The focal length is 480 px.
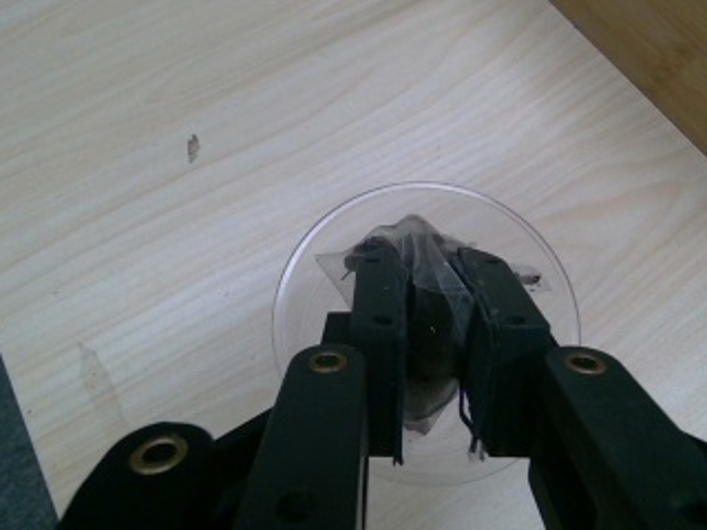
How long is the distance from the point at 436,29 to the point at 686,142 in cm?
14.3

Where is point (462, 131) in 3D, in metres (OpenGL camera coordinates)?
(0.055, 0.067, -0.237)

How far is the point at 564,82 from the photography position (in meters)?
0.244

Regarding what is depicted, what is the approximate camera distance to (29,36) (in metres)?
0.277

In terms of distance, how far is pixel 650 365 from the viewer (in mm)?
192

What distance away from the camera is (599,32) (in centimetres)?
24.3

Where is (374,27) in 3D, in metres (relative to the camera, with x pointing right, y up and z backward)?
(0.012, 0.132, -0.265)

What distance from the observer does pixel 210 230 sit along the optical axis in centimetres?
22.7

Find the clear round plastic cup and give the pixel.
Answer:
(299, 274)

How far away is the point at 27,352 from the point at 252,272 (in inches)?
3.92

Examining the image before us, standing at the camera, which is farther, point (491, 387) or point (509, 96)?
point (509, 96)

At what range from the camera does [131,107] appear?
0.837ft

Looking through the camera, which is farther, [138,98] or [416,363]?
[138,98]

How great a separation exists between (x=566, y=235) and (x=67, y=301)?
0.226 m

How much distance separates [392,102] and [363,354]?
0.195 metres

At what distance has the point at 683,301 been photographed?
0.200 m

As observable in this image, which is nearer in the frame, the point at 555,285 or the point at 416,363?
the point at 416,363

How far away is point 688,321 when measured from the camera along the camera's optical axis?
0.197 m
